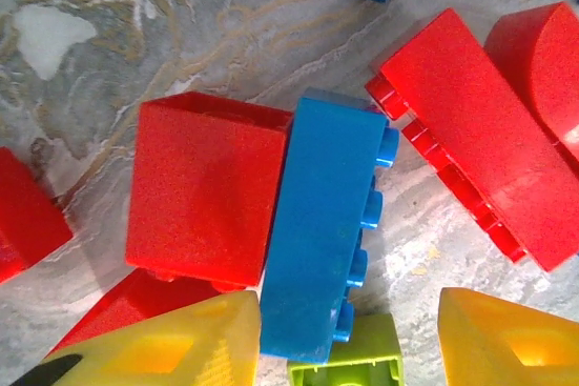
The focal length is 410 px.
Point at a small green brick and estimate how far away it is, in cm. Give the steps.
Position in the image: (363, 372)
Opposite edges: (288, 371), (402, 360)
Apparent size = sqrt((402 - 288)^2 + (371 - 360)^2) = 115 px
Actual size ≈ 3.2 cm
Depth = focal length * actual size / apparent size = 410 * 3.2 / 115 = 11.4 cm
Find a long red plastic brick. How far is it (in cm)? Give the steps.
Position in the image: (473, 129)
Opposite edges: (446, 183), (531, 117)
Apparent size = sqrt((531 - 446)^2 + (183 - 117)^2) = 108 px
Actual size ≈ 2.5 cm
Depth = focal length * actual size / apparent size = 410 * 2.5 / 108 = 9.5 cm
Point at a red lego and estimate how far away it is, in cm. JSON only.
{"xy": [208, 151], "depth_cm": 8.9}
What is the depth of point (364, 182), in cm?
9.0
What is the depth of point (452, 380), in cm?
8.4
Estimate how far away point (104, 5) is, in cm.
11.1
